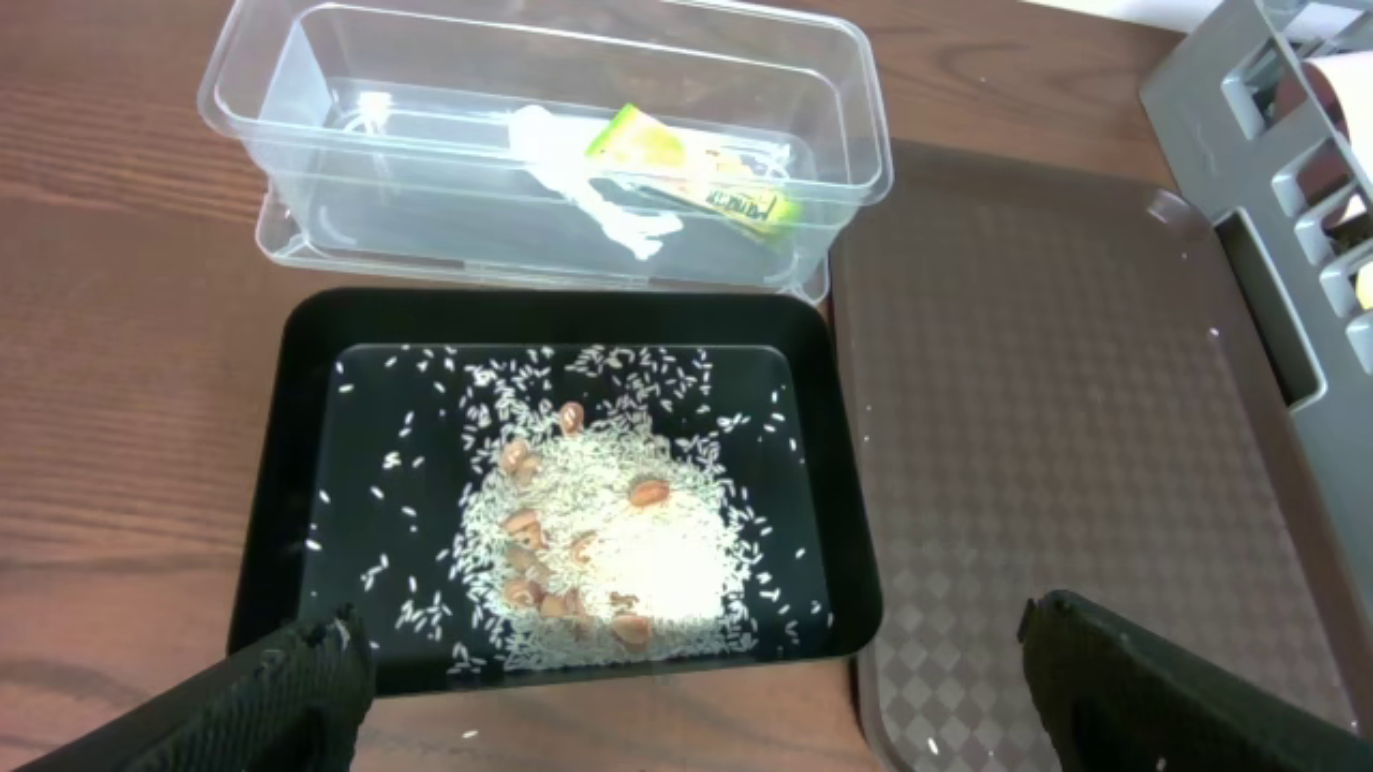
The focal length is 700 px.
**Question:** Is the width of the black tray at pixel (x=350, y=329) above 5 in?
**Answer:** Yes

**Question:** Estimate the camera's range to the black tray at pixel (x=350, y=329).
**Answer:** 0.357 m

